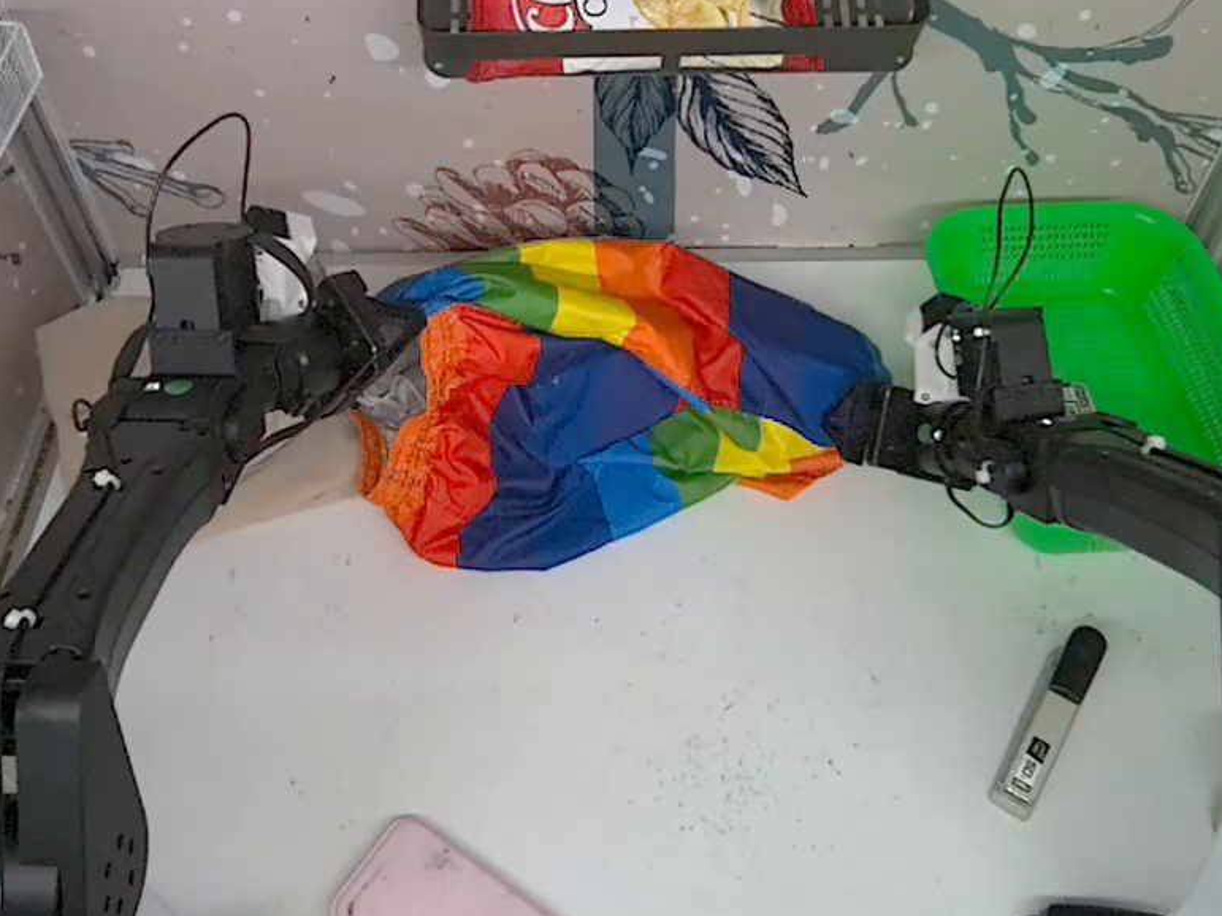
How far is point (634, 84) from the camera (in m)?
1.15
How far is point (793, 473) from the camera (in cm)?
103.4
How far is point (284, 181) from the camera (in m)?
1.24
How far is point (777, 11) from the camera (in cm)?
91.6
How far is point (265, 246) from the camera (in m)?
0.72
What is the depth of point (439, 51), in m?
0.95
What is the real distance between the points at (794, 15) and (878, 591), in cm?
49.0
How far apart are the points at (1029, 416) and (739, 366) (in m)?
0.28
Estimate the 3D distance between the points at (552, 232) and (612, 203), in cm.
7.5
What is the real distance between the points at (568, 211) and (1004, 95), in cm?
46.5
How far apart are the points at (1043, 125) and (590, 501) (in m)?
0.61
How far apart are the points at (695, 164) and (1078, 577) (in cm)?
54.9
